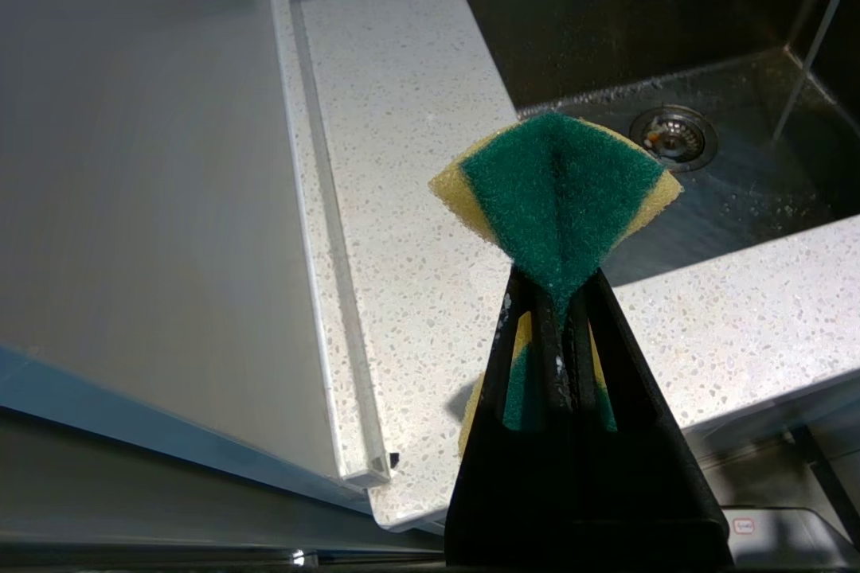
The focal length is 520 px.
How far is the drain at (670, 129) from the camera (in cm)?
74.1
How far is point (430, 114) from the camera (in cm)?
43.4
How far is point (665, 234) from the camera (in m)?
0.62
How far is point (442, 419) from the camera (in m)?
0.31
